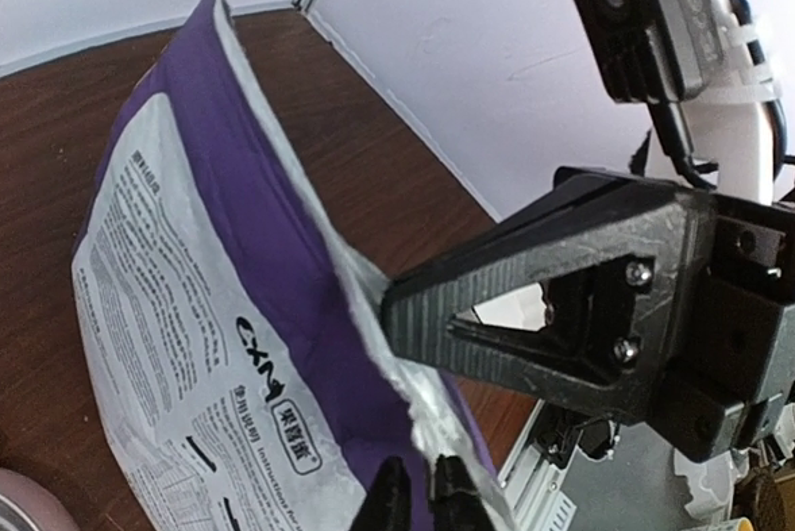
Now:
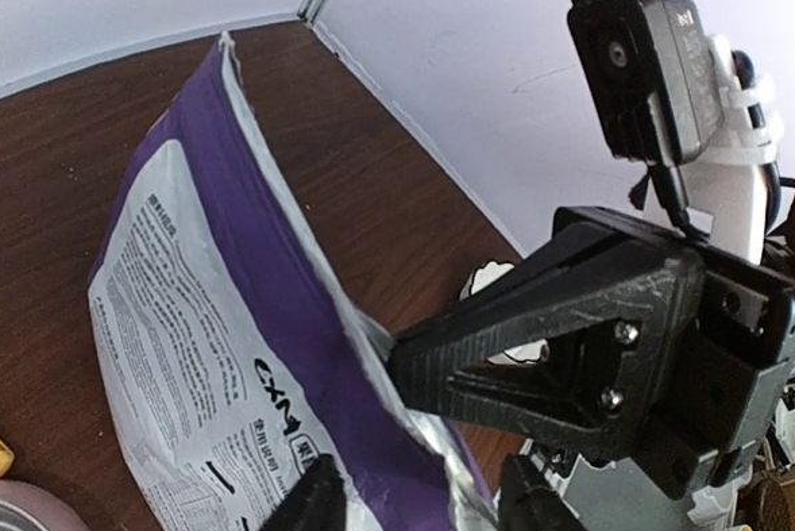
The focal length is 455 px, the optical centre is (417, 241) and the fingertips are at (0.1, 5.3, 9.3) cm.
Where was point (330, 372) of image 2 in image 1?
[317, 328]
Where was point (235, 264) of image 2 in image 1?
[219, 215]
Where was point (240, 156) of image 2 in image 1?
[229, 96]
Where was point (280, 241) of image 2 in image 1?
[267, 181]
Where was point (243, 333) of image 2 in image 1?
[226, 290]
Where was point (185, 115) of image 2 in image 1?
[173, 64]
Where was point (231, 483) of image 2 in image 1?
[212, 459]
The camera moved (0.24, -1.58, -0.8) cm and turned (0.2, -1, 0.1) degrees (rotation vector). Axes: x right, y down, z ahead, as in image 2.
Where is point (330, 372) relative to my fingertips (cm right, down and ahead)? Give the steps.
Same point in image 1: (317, 328)
Lens distortion: too large to triangulate
Depth by eye ≈ 11.6 cm
Right of the camera ≈ -2.3 cm
Down from the camera ≈ 3.5 cm
Offset = (right, down, depth) - fingertips = (-2.3, 3.5, 11.6) - (0.1, 5.3, 9.3) = (-2.4, -1.8, 2.3) cm
If I closed now, would that point be between the fingertips? no
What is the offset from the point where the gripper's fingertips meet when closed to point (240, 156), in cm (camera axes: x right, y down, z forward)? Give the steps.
Same point in image 1: (229, 96)
Lens distortion: too large to triangulate
Depth by eye ≈ 12.4 cm
Right of the camera ≈ -5.1 cm
Down from the camera ≈ -2.5 cm
Offset = (right, down, depth) - fingertips = (-5.1, -2.5, 12.4) - (0.1, 5.3, 9.3) = (-5.2, -7.8, 3.1) cm
If I closed now, would that point be between the fingertips? no
